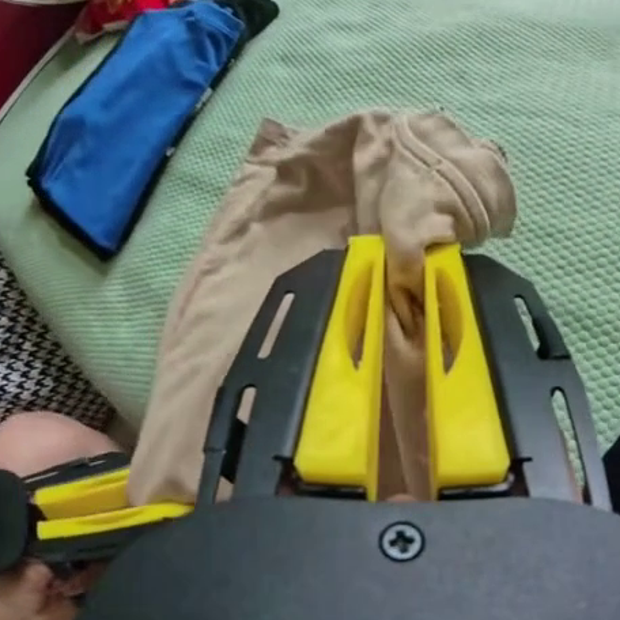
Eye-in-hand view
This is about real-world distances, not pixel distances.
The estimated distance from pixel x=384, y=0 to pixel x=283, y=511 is 0.52m.
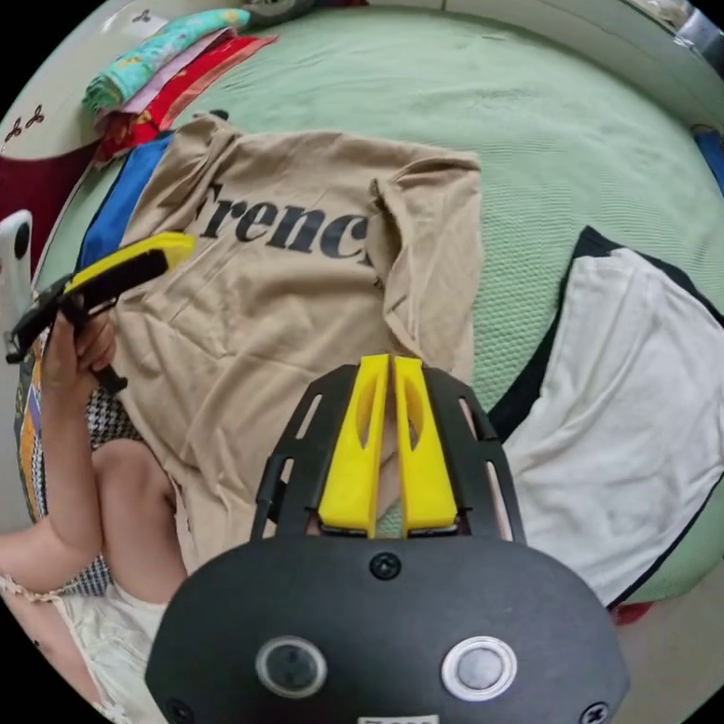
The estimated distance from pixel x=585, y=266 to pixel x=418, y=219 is 0.18m.
